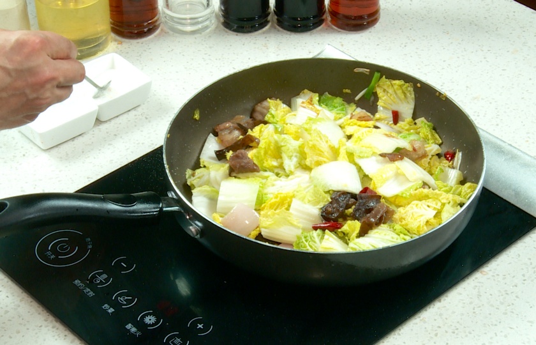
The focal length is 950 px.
> Let me know the depth of the touch control button near (62, 248). (in centimeters) Roughly is fine. Tell me briefly.
Roughly 76 centimetres from the viewpoint.
> Tell me the distance from the viewpoint to the dried red chili pepper near (327, 226). (in centimeters) Roughly is fine. Answer in a sentence.
It's roughly 75 centimetres from the lens.
> Which is farther from the spot the photo was taken from, the sliced onion near (241, 220) or the white ceramic dish near (89, 107)? Answer in a sentence.
My answer is the white ceramic dish.
> Pixel (18, 62): less than 30 centimetres from camera?
No.
> Which is further into the scene, pixel (515, 267) or pixel (335, 109)? Answer in a sentence.
The farther one is pixel (335, 109).
> Is pixel (304, 147) in excess of 200 centimetres from the lens?
No.
